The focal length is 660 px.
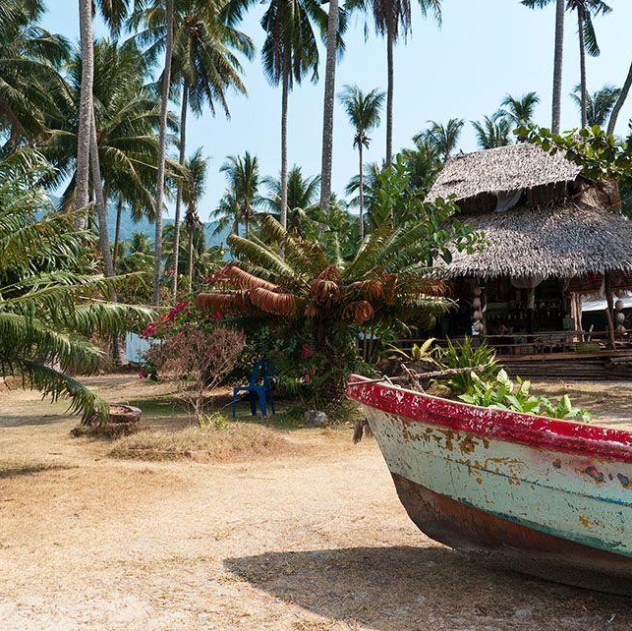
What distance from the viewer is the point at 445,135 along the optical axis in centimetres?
4156

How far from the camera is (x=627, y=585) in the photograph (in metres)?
3.69

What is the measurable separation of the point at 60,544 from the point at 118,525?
0.56m

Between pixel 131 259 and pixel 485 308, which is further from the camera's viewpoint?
pixel 131 259

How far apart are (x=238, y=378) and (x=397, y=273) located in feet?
14.9

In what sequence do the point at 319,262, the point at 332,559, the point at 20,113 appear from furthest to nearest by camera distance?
the point at 20,113 → the point at 319,262 → the point at 332,559

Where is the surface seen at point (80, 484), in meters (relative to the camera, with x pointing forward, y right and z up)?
(7.02, -2.49, -1.78)

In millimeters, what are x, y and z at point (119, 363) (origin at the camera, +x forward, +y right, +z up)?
(23958, -7107, -1722)

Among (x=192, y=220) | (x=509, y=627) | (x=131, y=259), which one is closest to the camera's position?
(x=509, y=627)

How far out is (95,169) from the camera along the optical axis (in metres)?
21.6

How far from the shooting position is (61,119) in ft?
87.1

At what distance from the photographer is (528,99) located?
127ft

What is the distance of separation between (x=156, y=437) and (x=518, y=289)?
14693mm

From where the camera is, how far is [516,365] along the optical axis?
18.4 metres

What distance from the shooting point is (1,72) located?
23527 millimetres

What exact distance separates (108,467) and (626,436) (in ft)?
20.3

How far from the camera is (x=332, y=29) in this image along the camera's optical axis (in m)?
18.4

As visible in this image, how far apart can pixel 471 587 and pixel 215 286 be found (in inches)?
407

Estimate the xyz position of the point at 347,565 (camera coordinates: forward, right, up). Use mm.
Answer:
(4554, 216, -1713)

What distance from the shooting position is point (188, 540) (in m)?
5.15

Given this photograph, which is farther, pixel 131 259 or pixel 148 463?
pixel 131 259

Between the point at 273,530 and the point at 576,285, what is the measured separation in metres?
17.3

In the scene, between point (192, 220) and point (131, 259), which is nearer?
point (192, 220)
